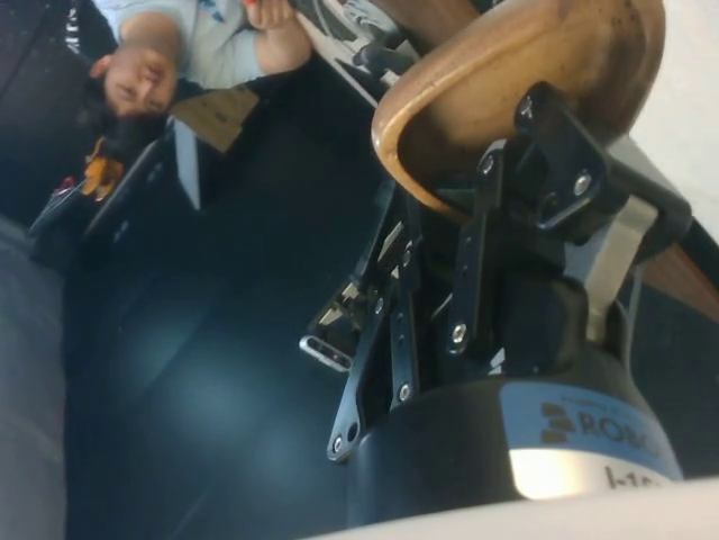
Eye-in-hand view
- I'm trying to tell which is farther from the camera, the spot at [355, 231] or the spot at [246, 91].
- My answer is the spot at [246, 91].
- Camera-to-spot at [327, 32] range in metres?
- Around 1.23 m.
- Which lies at the greater depth: the spot at [677, 374] or the spot at [217, 447]?
- The spot at [217, 447] is further.
- Work out how far the spot at [327, 32] is from the spot at [210, 511]. Report lengths in metres.
- It comes to 1.42 m.
- How far back from the lens is the spot at [288, 354] in metres?
- I'd estimate 2.14 m.
- Let me know the depth of the spot at [210, 511]. Report lengths in metres.
- It's roughly 2.01 m from the lens.
- dist the spot at [677, 374] to the spot at [217, 447] in metres?
- Close to 1.43 m.
- Give an estimate of the distance between the spot at [288, 354] and the spot at [246, 91]. Report lengths in metres.
- Around 1.49 m.
